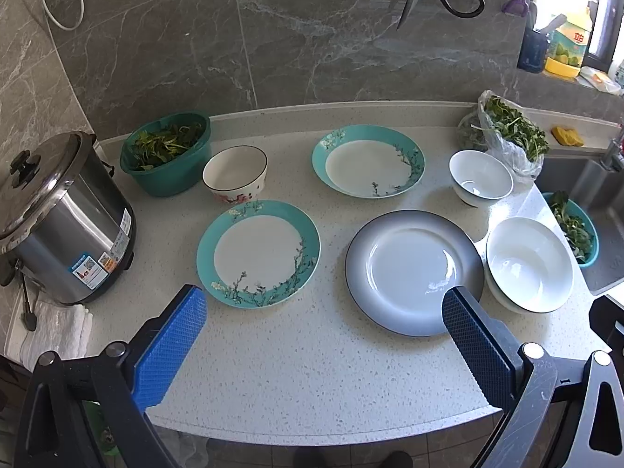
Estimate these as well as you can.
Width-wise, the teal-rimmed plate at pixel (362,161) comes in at twenty-four centimetres.
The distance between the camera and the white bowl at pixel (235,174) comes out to fifty-nine centimetres.
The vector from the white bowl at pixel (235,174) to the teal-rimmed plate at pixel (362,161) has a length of twenty-eight centimetres.
